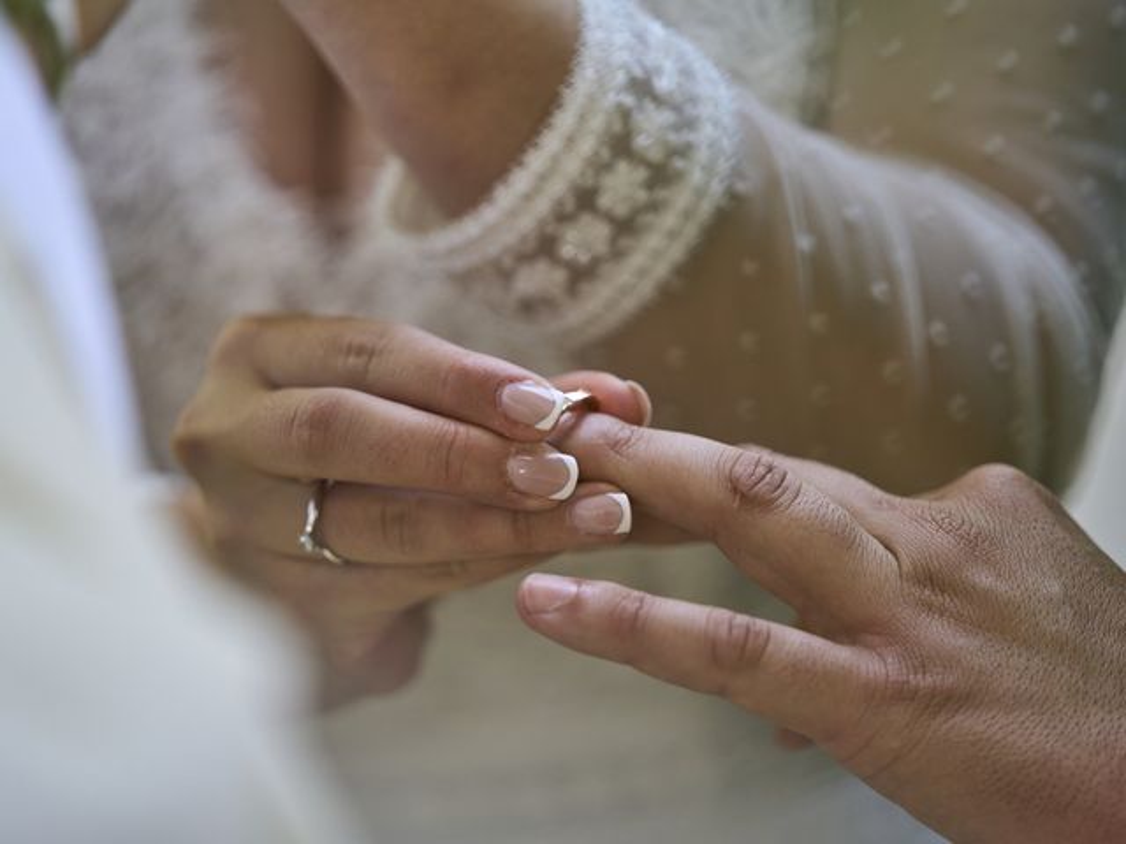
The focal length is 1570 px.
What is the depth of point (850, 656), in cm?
30.4
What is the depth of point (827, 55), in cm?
37.2
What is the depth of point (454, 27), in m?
0.326
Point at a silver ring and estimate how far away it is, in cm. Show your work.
Pixel: (314, 528)
Endpoints: (317, 482), (321, 558)
Span in pixels = √((321 - 317)² + (558 - 482)²) = 76 px
True span ≈ 1.7 cm
Depth = focal length · true span / span in pixels = 1570 · 1.7 / 76 = 35.1 cm
